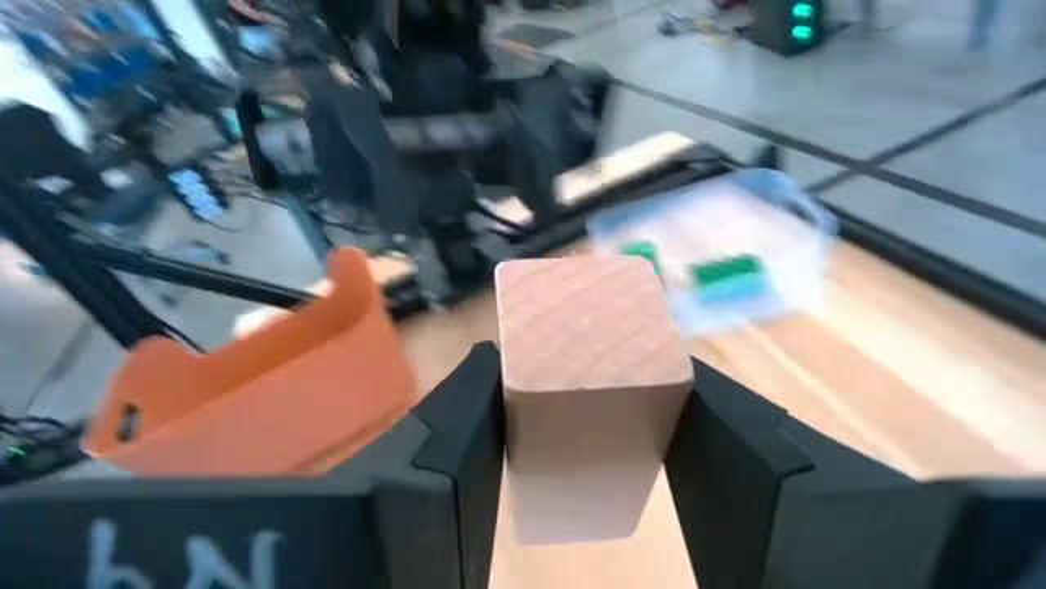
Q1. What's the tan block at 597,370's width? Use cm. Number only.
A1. 2.9

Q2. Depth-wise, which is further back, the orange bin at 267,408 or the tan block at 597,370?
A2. orange bin

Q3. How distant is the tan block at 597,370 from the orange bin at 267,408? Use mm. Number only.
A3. 427

